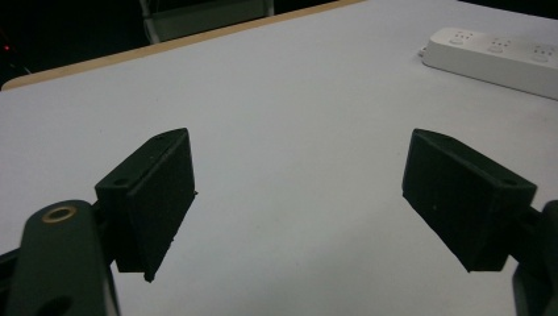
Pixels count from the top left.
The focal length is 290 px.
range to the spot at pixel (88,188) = 24.3 cm.
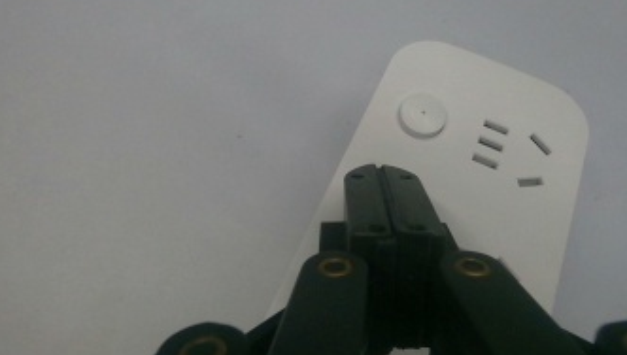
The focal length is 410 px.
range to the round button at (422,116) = 12.3 cm.
